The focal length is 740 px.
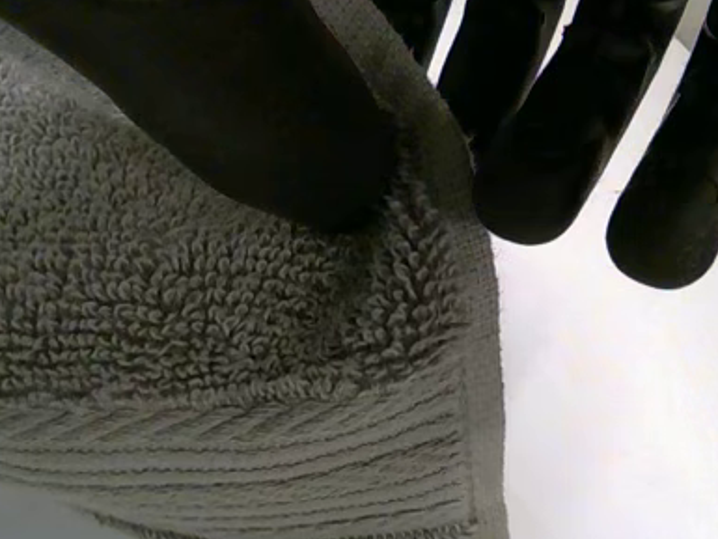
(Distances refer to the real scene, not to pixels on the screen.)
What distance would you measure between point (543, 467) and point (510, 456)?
0.01 meters

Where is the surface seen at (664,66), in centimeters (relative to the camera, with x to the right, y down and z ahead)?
(25.8, -17.2, 60.0)

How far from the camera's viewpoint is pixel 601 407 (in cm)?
29.9

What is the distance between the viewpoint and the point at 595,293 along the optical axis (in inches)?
13.55

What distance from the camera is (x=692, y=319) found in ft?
1.23

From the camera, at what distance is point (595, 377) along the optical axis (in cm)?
30.9

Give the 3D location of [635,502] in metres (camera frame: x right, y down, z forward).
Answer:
(0.107, 0.091, 0.274)

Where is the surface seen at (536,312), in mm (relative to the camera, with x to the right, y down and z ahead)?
(77, 19, 314)

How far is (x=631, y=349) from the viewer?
333mm

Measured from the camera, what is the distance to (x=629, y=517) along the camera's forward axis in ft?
0.88

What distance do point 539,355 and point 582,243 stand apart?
0.293 ft

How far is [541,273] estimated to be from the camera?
333mm

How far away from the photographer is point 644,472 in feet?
0.94

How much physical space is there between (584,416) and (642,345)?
6.8 centimetres

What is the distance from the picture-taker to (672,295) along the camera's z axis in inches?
14.85
